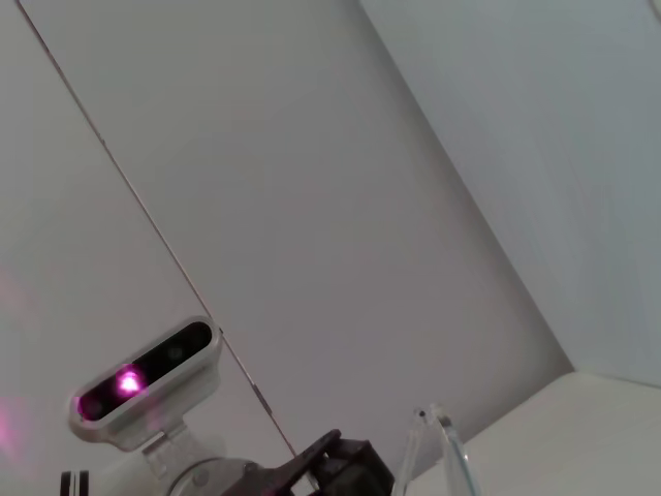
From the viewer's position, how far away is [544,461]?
2.101 feet

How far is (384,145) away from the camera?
0.750m

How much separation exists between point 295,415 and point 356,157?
31.3 cm

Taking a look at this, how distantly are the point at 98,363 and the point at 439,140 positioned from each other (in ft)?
1.540

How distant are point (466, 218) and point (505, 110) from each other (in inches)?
7.11

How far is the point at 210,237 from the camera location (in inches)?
28.14

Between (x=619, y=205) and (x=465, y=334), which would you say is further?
(x=465, y=334)

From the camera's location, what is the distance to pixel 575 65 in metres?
0.517

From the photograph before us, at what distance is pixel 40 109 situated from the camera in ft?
2.214

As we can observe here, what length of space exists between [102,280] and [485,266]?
45.1 centimetres

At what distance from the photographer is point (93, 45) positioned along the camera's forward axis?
680mm

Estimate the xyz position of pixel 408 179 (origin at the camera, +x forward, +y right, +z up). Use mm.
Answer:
(756, 86, 85)

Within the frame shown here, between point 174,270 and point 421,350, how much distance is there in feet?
1.017

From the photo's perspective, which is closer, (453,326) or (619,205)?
(619,205)

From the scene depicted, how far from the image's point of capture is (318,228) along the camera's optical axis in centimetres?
73.8

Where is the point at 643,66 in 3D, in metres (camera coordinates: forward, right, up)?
(0.462, 0.224, 0.134)

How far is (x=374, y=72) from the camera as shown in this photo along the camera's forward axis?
2.449 ft

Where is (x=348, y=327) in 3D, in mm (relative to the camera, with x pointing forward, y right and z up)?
(748, 13, -93)

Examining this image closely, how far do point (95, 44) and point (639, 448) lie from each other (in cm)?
68.1

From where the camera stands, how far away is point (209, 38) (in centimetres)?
70.7
